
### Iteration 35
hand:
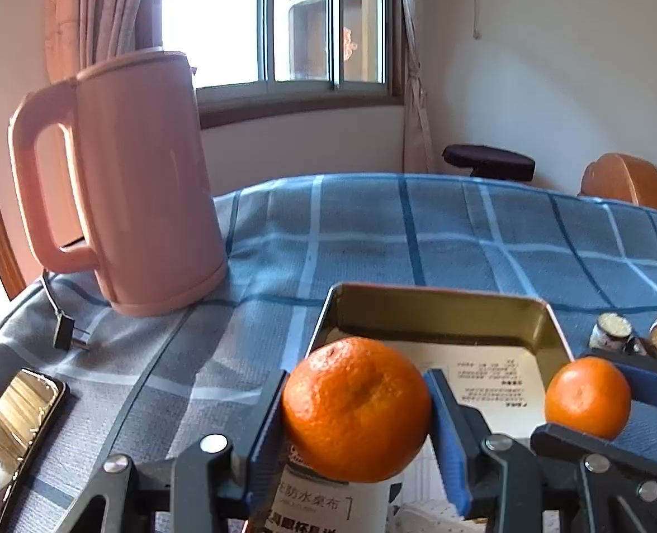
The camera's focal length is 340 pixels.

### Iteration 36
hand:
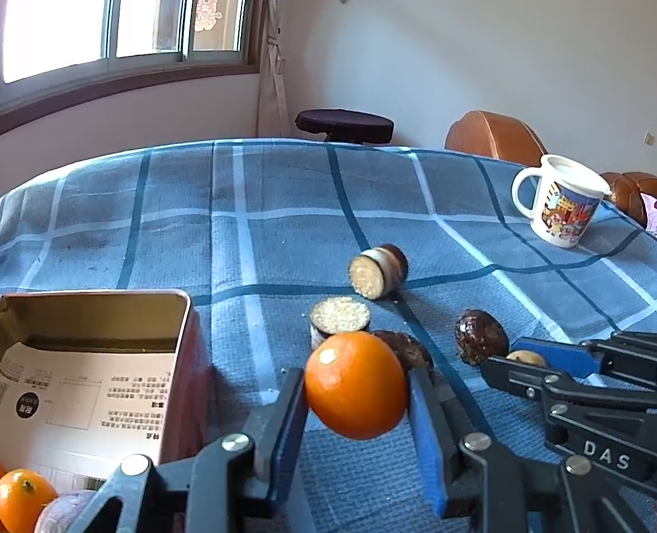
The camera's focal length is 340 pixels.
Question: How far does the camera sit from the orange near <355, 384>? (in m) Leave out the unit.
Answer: 0.10

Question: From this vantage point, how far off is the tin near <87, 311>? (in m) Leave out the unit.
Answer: 0.16

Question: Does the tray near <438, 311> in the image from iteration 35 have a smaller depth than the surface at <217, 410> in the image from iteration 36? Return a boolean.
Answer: False

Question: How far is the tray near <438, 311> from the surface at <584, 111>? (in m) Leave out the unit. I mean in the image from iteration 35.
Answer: 2.47

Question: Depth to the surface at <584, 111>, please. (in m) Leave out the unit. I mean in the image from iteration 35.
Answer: 1.68

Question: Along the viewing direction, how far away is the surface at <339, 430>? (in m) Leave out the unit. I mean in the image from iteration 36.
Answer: 0.10

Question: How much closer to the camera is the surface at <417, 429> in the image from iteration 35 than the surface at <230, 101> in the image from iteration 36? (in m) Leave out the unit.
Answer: 1.76

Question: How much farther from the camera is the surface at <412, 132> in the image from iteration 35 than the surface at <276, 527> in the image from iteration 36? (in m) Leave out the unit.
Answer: 2.14

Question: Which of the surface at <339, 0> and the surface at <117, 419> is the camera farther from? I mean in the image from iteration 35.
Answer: surface at <339, 0>

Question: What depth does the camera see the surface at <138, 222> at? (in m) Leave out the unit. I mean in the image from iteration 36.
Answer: 0.28

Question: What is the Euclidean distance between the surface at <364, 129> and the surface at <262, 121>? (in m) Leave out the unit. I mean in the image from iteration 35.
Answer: 0.82

